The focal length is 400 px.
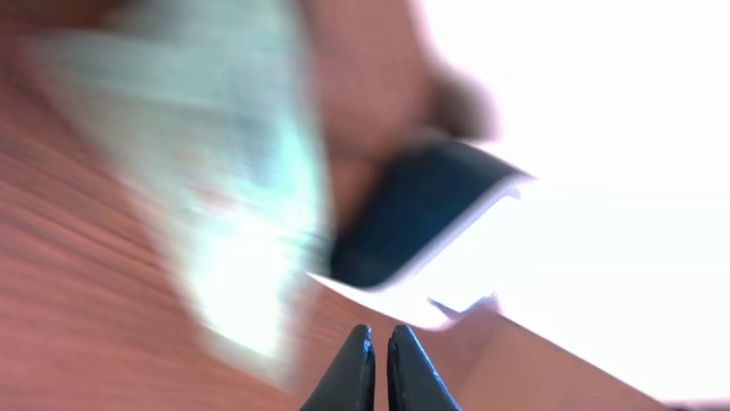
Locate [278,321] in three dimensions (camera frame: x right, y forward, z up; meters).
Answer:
(-0.047, 0.222, -0.064)

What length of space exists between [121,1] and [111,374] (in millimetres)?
128

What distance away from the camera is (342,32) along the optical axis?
0.17 meters

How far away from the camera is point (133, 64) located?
0.373ft

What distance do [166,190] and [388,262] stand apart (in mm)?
119

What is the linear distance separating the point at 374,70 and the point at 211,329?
14.5cm

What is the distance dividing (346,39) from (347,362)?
0.14 metres

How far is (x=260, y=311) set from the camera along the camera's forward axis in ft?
0.67

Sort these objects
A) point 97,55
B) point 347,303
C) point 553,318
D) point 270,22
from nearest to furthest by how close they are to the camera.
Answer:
point 97,55
point 270,22
point 347,303
point 553,318

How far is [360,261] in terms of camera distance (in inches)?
8.87

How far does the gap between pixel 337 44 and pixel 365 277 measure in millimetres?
119

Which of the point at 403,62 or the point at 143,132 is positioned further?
the point at 403,62

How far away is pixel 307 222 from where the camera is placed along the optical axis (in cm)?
20.6

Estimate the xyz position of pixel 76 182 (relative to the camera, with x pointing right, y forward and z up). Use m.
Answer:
(-0.082, 0.115, 0.006)

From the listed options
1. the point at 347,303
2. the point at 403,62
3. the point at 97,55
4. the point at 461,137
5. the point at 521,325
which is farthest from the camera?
the point at 521,325

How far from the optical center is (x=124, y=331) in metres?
0.15

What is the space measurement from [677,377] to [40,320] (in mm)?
837

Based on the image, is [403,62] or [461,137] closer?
[403,62]

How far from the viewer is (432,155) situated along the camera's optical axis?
0.810ft

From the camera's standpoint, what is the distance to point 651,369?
68.1cm

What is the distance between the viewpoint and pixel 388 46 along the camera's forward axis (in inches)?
7.90

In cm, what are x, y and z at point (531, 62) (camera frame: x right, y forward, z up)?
(9.7, 23.0, 8.4)
